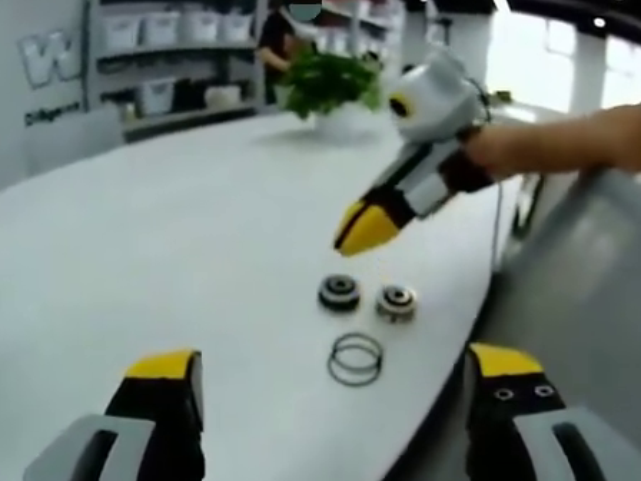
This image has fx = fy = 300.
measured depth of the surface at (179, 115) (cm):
196.8
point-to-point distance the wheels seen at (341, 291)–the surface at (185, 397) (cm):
22.7
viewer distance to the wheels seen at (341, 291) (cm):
29.7
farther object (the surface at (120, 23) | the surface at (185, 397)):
surface at (120, 23)
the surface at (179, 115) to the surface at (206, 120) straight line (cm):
59.0
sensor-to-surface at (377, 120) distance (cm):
130.5
